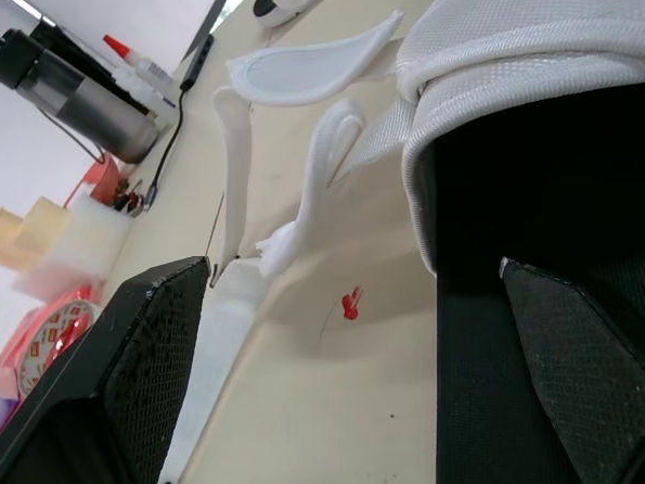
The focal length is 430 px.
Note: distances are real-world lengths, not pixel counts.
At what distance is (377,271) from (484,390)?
73mm

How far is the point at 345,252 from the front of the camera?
0.601ft

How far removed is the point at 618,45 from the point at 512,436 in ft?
0.248

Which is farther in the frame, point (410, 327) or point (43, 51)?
point (43, 51)

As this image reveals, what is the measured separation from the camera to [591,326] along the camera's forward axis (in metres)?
0.069

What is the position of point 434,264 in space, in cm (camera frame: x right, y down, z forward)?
(3.0, 0.6, 11.5)

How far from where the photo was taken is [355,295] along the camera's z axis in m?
0.166

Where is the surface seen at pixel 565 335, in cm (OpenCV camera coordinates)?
(4.3, 1.7, 7.6)

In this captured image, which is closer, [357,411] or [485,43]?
[485,43]

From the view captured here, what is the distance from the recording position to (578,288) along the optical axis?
0.074m

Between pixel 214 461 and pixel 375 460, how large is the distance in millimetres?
85

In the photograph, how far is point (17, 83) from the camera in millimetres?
494

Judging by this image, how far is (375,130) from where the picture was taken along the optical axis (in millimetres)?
117

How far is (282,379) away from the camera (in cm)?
17.2

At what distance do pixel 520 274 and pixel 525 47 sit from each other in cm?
4.6

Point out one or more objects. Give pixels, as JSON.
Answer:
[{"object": "black footbed", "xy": [532, 195]}]

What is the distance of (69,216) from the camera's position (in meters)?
0.427

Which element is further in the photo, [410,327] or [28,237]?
[28,237]
